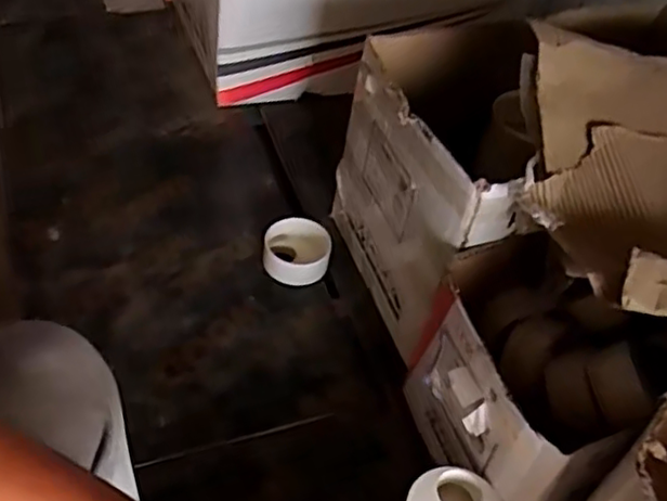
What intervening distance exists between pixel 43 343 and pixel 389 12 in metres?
1.083

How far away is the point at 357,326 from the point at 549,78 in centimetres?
46.0

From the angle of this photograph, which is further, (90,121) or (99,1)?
(99,1)

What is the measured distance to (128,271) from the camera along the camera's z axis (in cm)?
110.0

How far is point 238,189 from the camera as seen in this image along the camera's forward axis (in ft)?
4.078

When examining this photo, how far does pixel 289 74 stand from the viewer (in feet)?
4.538

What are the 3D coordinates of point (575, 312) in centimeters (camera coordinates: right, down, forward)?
(29.4, 7.6, 87.4)

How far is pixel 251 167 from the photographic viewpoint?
1.260m

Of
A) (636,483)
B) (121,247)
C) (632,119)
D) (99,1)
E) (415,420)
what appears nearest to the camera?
(636,483)

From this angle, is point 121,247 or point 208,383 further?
point 121,247

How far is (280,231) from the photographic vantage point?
3.791 feet

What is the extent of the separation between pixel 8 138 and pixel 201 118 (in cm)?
39.1

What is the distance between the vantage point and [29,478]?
0.323 meters

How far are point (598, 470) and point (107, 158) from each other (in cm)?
97.7

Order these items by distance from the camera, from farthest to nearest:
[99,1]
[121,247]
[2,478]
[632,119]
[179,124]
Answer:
[99,1]
[179,124]
[121,247]
[632,119]
[2,478]

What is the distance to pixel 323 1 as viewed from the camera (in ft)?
4.191

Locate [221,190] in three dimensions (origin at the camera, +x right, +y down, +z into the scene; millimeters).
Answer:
(-199, -107, 1240)

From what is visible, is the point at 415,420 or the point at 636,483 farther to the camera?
the point at 415,420

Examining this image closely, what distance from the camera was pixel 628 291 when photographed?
653 mm

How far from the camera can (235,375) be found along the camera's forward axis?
0.994 meters

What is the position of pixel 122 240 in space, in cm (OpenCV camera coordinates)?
(-33.7, -1.6, 110.8)

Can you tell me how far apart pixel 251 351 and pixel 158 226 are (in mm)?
331

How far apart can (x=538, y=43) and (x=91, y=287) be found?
740mm
